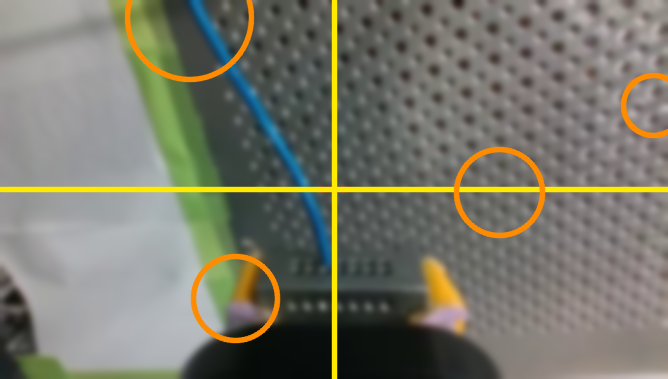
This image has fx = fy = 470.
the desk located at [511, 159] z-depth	355 mm.
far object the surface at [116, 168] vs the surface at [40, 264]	The surface at [40, 264].
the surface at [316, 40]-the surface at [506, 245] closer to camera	The surface at [316, 40].
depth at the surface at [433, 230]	397 mm.
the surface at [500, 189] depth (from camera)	374 mm.
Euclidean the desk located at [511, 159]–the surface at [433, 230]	86 mm.
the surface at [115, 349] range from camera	549 mm.
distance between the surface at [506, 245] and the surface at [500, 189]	52 mm.
